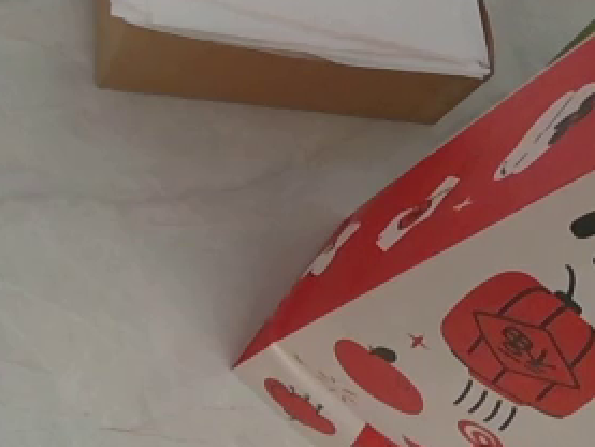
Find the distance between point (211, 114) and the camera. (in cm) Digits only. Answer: 44.2
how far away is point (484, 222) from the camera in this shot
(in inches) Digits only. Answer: 8.7
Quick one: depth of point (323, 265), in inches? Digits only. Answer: 14.6
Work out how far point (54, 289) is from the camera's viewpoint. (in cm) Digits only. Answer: 37.7
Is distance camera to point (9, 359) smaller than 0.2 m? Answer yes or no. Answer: no
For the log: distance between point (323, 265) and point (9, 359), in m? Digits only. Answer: 0.140
